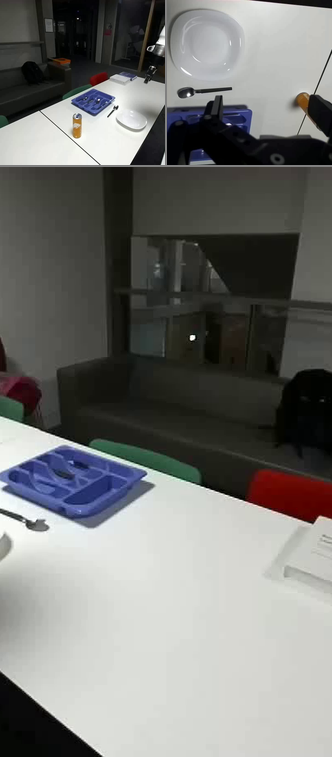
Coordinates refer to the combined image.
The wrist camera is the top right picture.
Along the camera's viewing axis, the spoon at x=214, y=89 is 56.0 cm out.
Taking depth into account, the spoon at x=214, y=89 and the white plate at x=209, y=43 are 16.9 cm apart.
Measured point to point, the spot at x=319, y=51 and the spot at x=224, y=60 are 33.4 cm apart.
